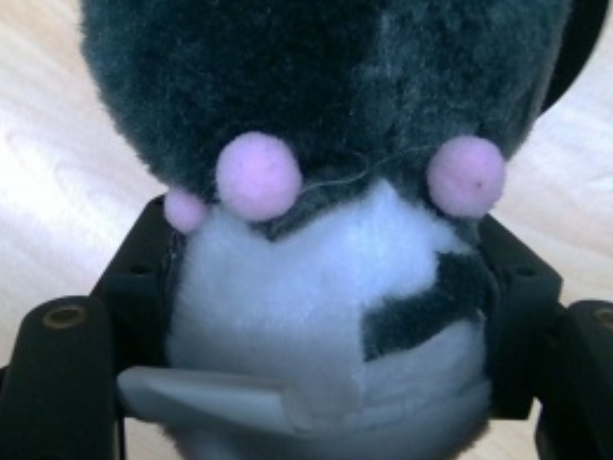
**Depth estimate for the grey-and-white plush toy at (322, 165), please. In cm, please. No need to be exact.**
7 cm

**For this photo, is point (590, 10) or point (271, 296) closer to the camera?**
point (271, 296)

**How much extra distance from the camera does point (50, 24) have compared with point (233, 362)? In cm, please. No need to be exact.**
17 cm

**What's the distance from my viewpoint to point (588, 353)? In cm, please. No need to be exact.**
7 cm

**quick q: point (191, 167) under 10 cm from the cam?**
yes

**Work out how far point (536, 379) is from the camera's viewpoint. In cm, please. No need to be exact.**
8 cm

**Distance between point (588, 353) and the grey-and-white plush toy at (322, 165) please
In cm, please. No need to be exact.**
4 cm

